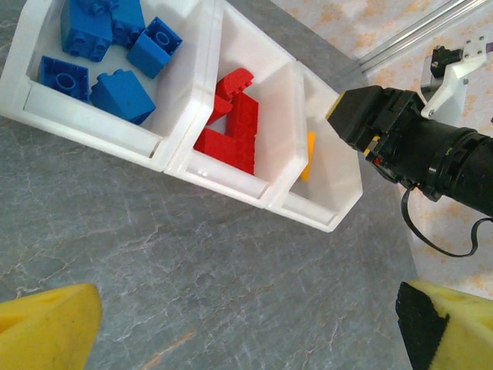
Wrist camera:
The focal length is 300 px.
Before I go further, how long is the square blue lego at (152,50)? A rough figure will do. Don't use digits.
five centimetres
